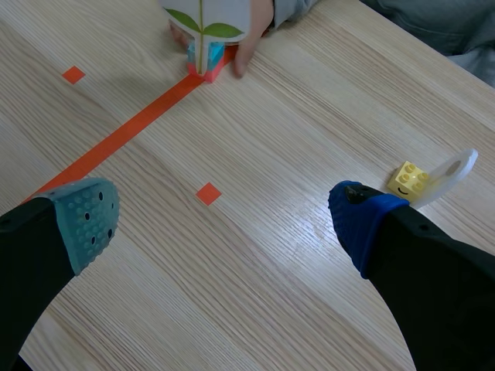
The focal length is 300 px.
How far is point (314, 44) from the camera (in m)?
0.430
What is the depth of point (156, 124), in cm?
34.5
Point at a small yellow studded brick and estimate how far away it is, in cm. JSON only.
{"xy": [407, 183], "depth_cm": 34.3}
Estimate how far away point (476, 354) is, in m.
0.062
